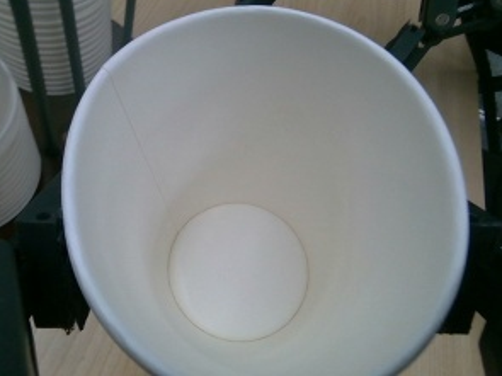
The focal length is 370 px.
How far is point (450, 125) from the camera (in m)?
0.314
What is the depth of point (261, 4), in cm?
20.2
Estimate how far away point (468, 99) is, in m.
0.336
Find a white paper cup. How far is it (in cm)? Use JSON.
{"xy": [266, 225], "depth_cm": 12.8}
